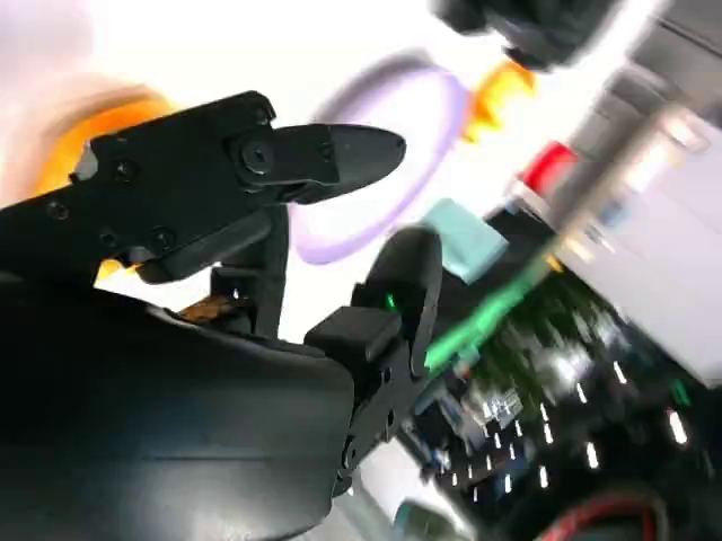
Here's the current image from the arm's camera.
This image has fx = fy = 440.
distance from camera to the point at (88, 55) (inches):
7
the point at (448, 183) to the point at (518, 156) straight line (inches):
8
depth to the point at (690, 127) (inches):
73
the point at (448, 183) depth estimate (inches):
22
more remote of the point at (305, 321) and the point at (518, 156):
point at (518, 156)
closer one (the point at (502, 227), the point at (446, 65)):
point at (446, 65)
